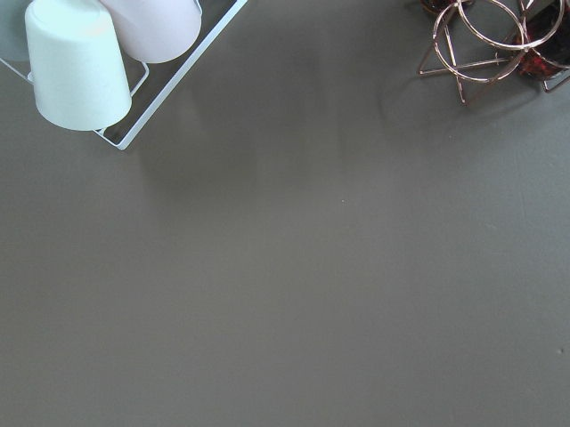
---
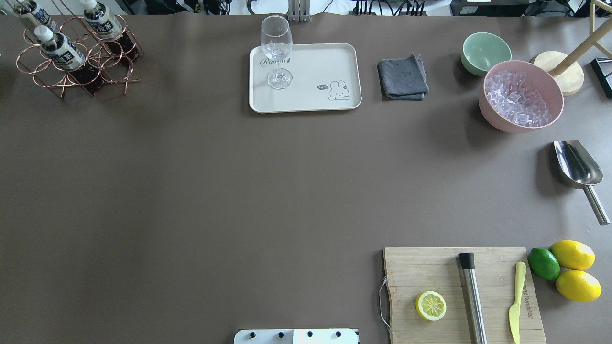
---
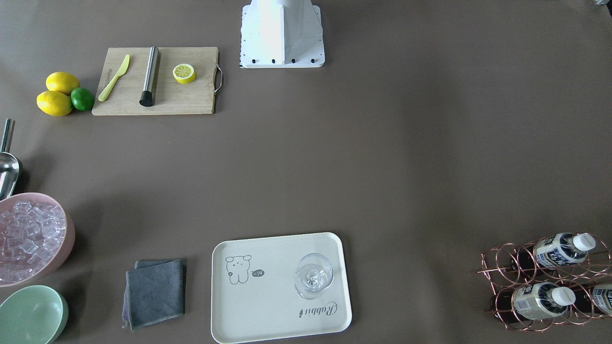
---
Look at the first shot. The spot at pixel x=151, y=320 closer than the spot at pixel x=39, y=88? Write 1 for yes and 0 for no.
0
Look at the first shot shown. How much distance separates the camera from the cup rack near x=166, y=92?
Roughly 17.4 inches.
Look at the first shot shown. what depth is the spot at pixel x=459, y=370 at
I'd estimate 15.7 inches.
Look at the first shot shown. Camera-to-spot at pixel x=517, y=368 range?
15.7 inches from the camera.
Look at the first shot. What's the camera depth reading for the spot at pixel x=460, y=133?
17.0 inches or so.
